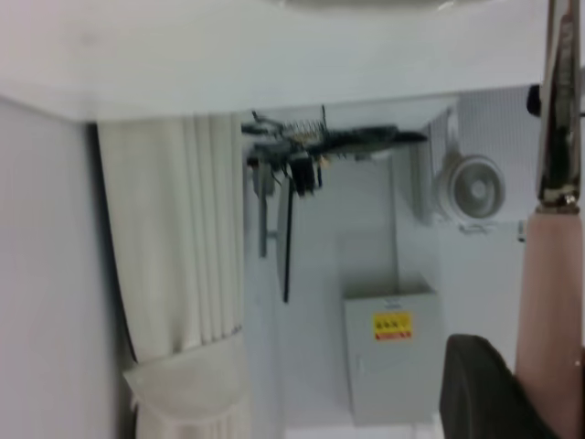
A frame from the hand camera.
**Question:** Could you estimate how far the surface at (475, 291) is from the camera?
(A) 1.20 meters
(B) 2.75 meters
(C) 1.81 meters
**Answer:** (B) 2.75 meters

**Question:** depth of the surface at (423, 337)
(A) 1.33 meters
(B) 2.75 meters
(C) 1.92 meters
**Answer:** (B) 2.75 meters

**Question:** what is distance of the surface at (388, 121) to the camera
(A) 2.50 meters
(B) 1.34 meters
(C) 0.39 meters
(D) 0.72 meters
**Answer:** (B) 1.34 meters

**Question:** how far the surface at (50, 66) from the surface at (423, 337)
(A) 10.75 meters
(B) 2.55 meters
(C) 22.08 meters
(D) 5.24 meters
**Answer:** (B) 2.55 meters

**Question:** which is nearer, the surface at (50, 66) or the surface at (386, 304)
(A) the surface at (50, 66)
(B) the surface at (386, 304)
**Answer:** (A) the surface at (50, 66)

